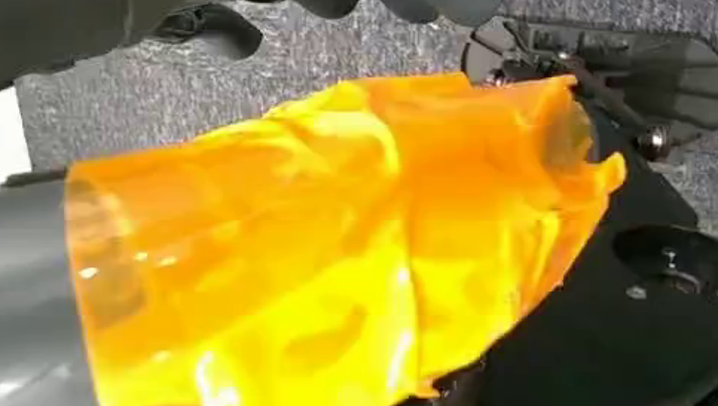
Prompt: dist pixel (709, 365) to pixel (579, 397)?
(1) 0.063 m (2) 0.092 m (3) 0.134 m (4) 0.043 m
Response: 4

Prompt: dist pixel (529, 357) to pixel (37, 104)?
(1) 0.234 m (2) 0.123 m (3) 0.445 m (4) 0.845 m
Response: 4

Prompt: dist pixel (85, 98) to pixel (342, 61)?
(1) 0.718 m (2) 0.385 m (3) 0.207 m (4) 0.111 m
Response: 2

